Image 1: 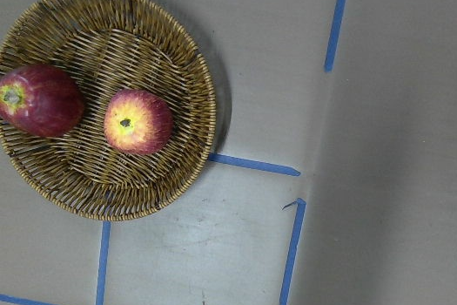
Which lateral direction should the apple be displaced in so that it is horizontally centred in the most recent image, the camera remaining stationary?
Right.
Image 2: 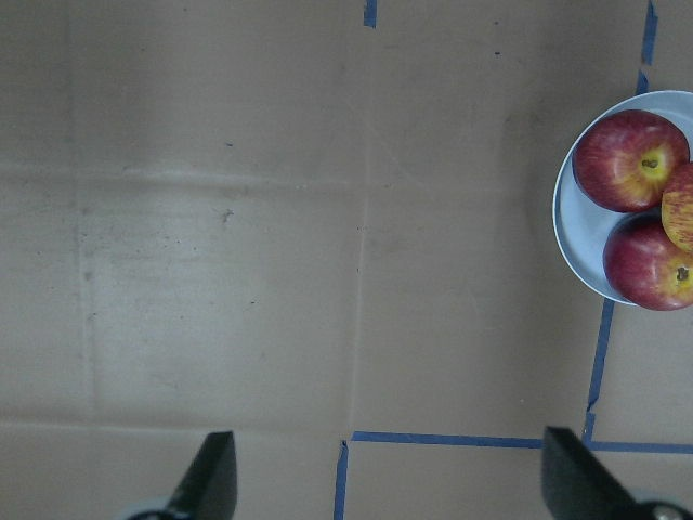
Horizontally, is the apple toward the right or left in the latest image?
Right.
